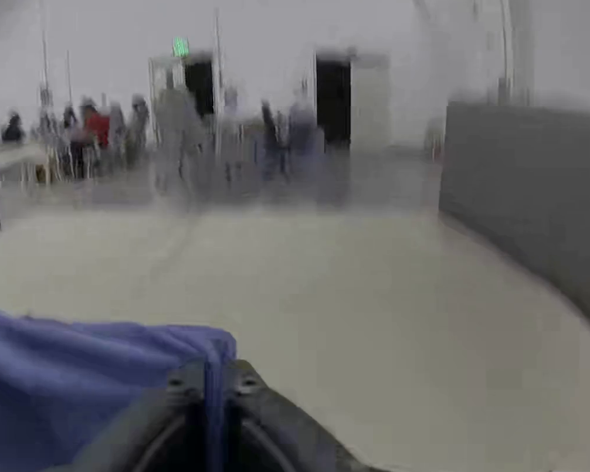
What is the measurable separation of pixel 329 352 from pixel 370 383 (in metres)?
0.117

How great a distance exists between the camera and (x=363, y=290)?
92.7 cm

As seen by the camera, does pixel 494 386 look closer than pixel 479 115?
Yes

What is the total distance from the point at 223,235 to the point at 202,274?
331 mm

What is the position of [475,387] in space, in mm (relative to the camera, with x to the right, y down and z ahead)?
(367, 292, 563)

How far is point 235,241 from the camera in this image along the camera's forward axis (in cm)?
122.1

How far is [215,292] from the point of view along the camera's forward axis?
33.95 inches

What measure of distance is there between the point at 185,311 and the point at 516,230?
114.2 cm

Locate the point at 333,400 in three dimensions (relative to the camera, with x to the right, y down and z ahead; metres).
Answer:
(0.078, 0.287, 0.547)

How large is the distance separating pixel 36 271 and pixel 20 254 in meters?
0.217

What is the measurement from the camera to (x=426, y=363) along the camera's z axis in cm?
64.0

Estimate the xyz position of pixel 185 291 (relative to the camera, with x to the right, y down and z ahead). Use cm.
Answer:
(-29.1, 15.3, 85.4)

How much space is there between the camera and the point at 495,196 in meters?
1.203

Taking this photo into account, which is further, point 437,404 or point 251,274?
point 251,274

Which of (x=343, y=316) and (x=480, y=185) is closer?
(x=343, y=316)

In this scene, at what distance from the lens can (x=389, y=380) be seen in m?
0.594

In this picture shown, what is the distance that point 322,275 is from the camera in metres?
0.997

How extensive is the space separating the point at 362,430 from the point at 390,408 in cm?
7.3

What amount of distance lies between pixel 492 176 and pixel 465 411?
3.338ft

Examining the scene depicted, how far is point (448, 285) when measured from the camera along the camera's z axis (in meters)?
0.966

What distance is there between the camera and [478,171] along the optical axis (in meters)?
1.320

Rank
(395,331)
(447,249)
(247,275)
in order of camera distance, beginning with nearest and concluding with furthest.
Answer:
(395,331) < (247,275) < (447,249)

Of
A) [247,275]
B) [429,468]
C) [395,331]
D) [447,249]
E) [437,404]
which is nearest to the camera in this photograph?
[429,468]
